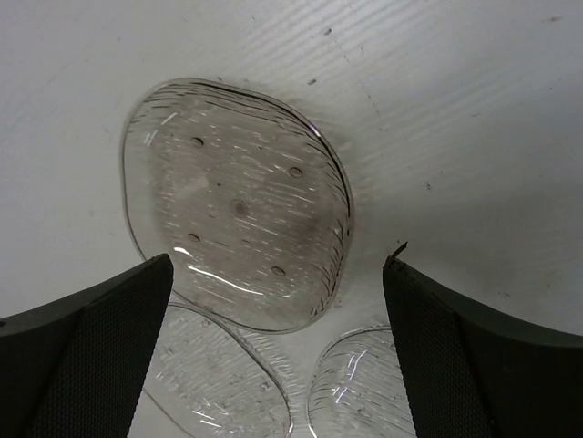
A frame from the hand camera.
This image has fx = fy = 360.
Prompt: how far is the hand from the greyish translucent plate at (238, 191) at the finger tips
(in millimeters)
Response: 74 millimeters

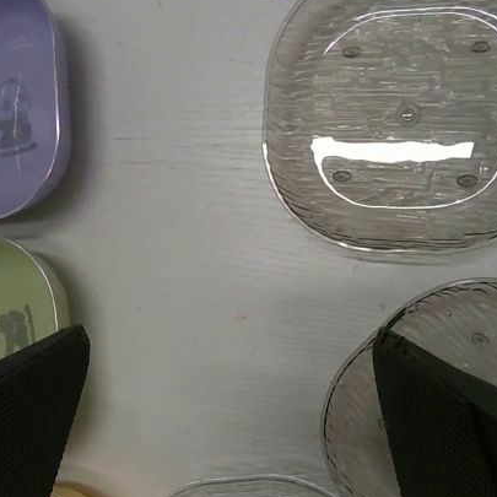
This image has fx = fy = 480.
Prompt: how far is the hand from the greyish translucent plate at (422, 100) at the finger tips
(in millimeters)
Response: 173 millimeters

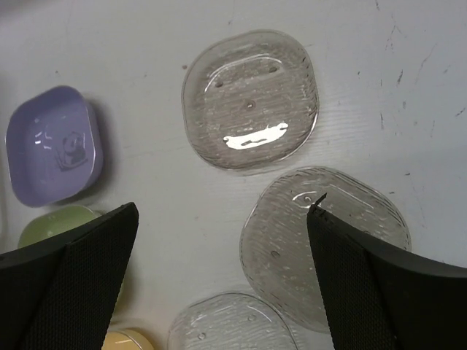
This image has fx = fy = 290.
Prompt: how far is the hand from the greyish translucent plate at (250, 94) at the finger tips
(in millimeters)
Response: 201 millimeters

